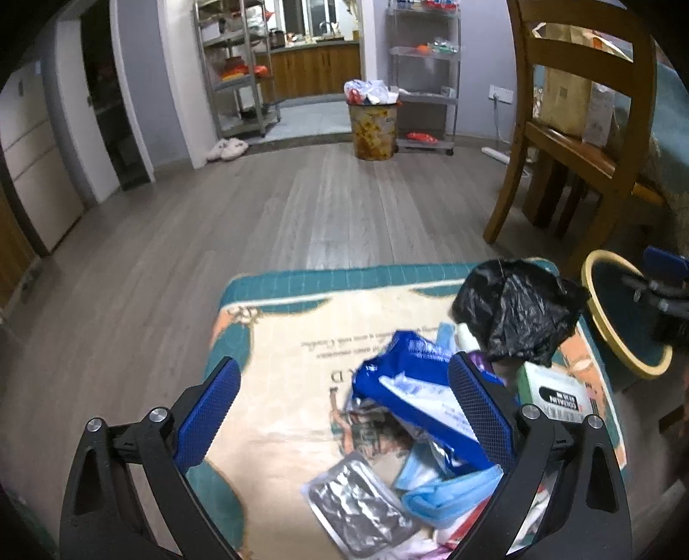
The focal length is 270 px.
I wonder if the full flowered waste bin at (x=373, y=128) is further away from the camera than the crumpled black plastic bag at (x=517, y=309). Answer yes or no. Yes.
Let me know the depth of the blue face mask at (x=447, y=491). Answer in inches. Roughly 5.5 inches.
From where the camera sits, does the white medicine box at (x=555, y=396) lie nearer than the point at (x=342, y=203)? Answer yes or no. Yes.
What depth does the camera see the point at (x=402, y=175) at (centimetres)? Looks like 106.4 centimetres.
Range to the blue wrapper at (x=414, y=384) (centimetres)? That's 21.4 centimetres.
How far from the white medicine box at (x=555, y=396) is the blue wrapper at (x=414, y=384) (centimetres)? It's about 14.8 centimetres.
